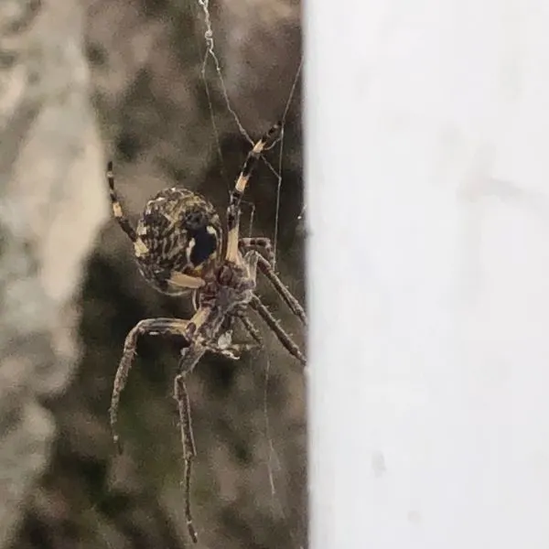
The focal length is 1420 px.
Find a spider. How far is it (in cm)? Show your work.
Position in the image: (209, 277)
Opposite edges: (191, 537), (272, 127)
Span in pixels = √((272 - 191)² + (537 - 127)²) = 418 px
Actual span ≈ 3.9 cm
Depth = focal length × actual span / span in pixels = 1420 × 3.9 / 418 = 13.2 cm
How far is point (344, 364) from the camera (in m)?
0.136
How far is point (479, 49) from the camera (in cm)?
12.1
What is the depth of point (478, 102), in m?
0.121
